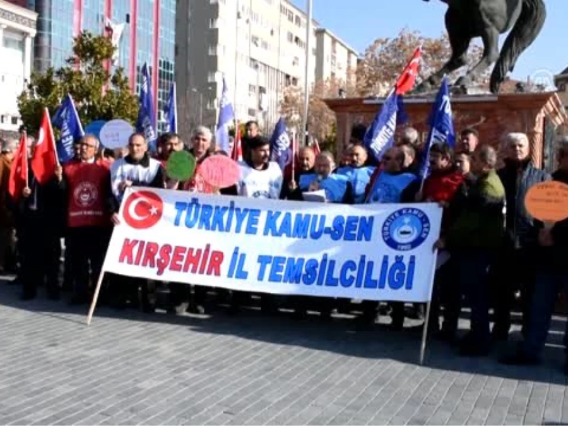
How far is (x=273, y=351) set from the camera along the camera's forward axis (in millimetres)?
7269

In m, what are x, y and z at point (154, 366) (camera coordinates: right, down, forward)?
(-1.07, 1.28, 6.53)

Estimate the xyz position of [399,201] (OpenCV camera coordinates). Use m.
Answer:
(1.19, -0.12, 8.11)

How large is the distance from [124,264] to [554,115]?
731 centimetres

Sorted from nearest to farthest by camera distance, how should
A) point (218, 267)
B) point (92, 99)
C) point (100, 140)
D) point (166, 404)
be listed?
point (166, 404) < point (218, 267) < point (100, 140) < point (92, 99)

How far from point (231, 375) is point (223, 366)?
290 millimetres

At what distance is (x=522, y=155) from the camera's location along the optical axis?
7.71m

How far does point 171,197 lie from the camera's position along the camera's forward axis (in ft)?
27.8

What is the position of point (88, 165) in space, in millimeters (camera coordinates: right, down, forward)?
(-2327, -564, 9345)

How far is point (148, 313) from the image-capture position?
8.87m

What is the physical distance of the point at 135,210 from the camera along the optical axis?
336 inches

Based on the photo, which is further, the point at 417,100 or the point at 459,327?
the point at 417,100

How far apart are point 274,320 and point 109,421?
3.79 m

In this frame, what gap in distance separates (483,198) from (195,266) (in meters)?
3.04

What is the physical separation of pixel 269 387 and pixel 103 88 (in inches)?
828

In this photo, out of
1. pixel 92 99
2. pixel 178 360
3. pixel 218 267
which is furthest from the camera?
pixel 92 99

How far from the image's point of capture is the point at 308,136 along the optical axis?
54.0 m

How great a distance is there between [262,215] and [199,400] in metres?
2.88

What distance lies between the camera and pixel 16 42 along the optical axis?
63145mm

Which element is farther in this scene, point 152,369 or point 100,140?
point 100,140

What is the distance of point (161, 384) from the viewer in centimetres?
603

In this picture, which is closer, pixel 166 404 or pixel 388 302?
pixel 166 404

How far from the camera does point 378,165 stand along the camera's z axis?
8730mm
